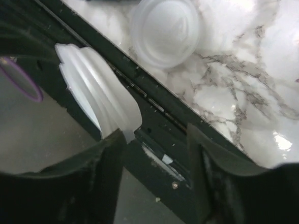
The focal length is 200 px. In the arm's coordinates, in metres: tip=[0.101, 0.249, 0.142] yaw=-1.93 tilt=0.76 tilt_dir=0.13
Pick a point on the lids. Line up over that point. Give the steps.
Lids: pixel (97, 89)
Spot straight below the gripper: (199, 98)
Offset right in the picture: about -0.028 m
Offset up in the picture: about 0.032 m
Picture right, in the arm's axes = (cos(yaw), sin(yaw)) = (cos(-1.93), sin(-1.93)) = (-0.352, -0.936)
Picture up, in the arm's axes = (-sin(yaw), cos(yaw)) = (0.936, -0.352)
Move = offset right * picture right + offset up * picture up = -0.028 * (-0.352, -0.936) + 0.032 * (0.936, -0.352) = (0.040, 0.015) m
New position = tip + move = (0.101, 0.249) + (0.040, 0.015) = (0.141, 0.264) m
Length of the move = sqrt(0.040^2 + 0.015^2) = 0.043 m
Already lined up (within 0.02 m)? 0.043 >= 0.02, so no
